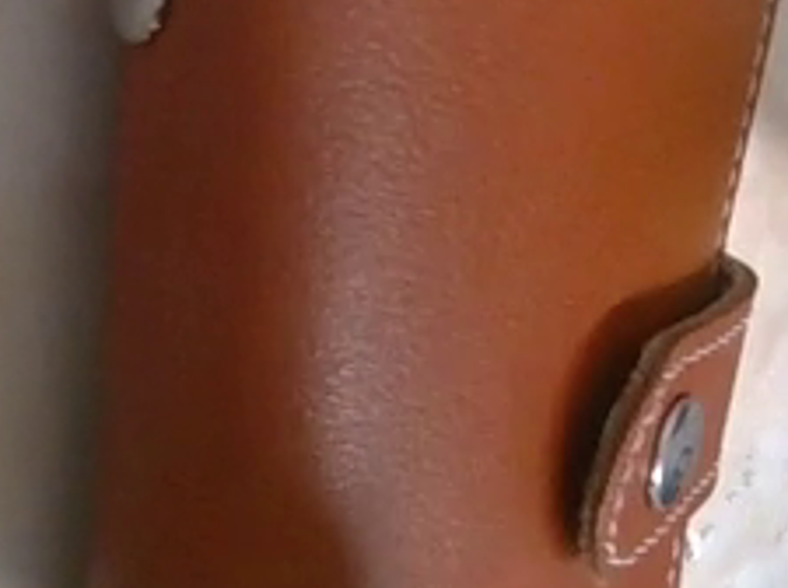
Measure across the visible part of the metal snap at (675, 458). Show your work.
True span: about 1.0 cm
Endpoints: (664, 510), (690, 397)
Span in the image = sqrt((690 - 664)^2 + (510 - 397)^2) = 116 px
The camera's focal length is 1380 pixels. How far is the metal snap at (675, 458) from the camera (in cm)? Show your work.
Distance = focal length * true span / span in the image = 1380 * 1.0 / 116 = 11.9 cm
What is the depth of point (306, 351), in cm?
8.6
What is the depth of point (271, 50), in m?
0.081
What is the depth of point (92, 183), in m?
0.097
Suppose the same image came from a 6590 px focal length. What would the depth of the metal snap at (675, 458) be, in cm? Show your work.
Distance = focal length * true span / span in the image = 6590 * 1.0 / 116 = 56.8 cm
